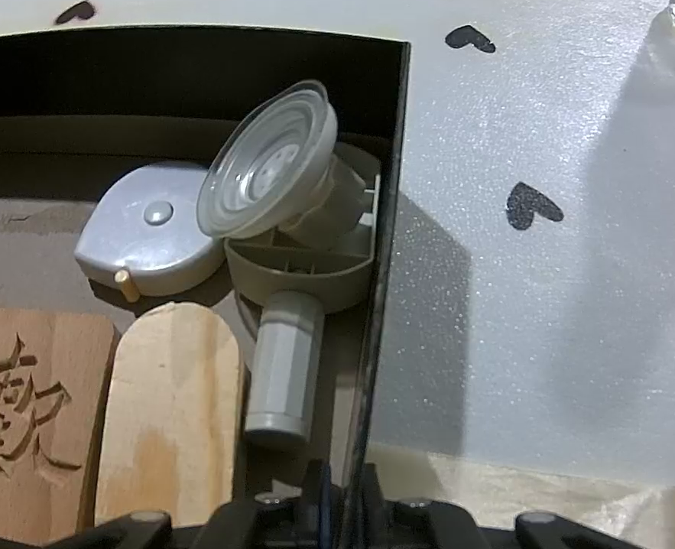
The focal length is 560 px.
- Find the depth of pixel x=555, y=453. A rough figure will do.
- about 175 millimeters
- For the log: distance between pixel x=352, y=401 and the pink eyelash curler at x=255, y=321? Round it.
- not in view
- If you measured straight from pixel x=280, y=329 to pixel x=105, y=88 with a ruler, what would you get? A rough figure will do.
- about 120 millimeters
